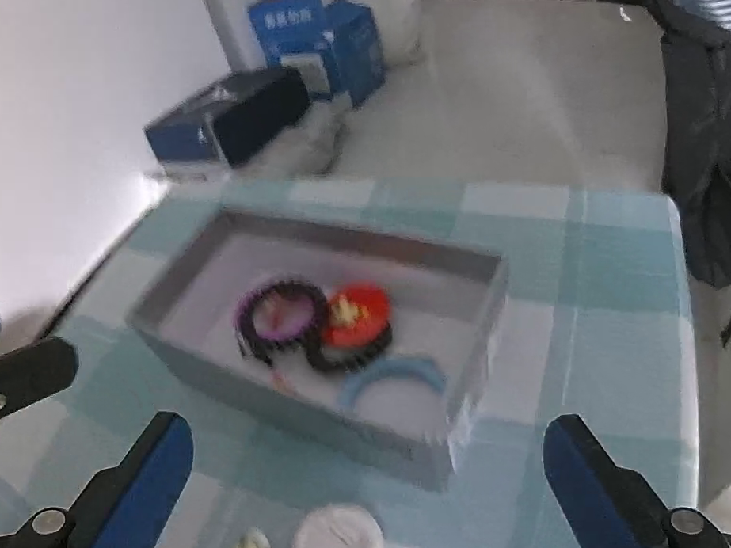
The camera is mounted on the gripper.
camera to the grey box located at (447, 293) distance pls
Roughly 25.2 centimeters from the viewpoint.
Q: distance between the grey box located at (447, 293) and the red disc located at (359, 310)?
Approximately 4.9 centimeters.
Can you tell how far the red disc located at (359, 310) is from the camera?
It's roughly 26.8 centimeters from the lens.
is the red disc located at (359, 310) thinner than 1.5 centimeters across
nope
